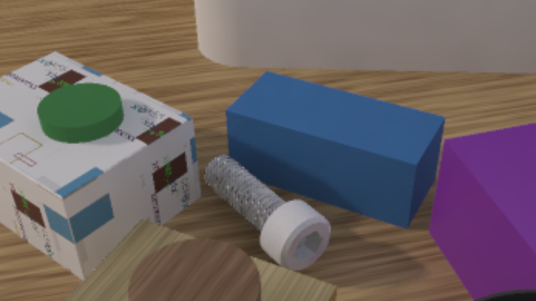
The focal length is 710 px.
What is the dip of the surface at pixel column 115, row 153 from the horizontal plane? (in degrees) about 1 degree
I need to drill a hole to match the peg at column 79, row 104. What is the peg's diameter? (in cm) about 3.2 centimetres
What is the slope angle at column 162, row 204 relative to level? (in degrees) about 90 degrees
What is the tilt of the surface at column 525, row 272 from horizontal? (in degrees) about 90 degrees
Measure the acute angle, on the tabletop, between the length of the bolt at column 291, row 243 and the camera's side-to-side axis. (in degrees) about 53 degrees
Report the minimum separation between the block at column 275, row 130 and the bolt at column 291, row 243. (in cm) about 0.8 centimetres
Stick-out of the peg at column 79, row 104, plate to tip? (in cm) about 0.7 centimetres
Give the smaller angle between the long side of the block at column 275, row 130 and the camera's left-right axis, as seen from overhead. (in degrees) about 28 degrees
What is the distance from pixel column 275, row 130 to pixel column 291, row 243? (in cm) about 5.7 centimetres
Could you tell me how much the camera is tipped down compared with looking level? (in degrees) about 36 degrees
